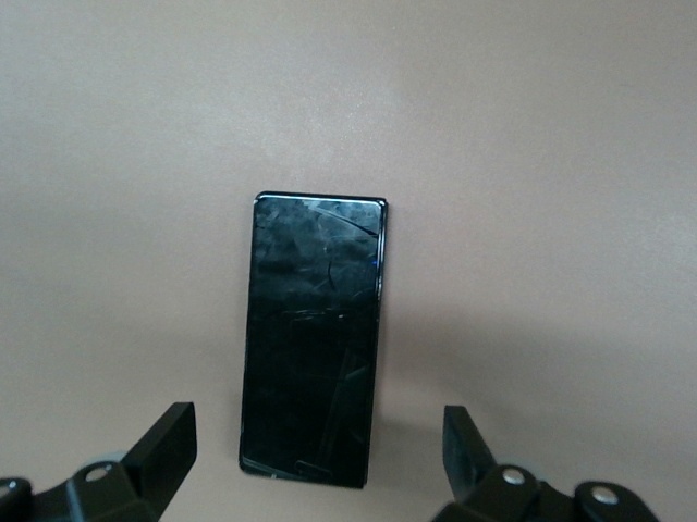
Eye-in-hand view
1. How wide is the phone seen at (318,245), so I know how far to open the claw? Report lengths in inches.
It's about 2.8 inches across.
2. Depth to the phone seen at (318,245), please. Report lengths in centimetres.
Somewhere near 22.7 centimetres.
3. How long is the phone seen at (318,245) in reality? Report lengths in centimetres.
I make the phone seen at (318,245) about 15.8 centimetres.
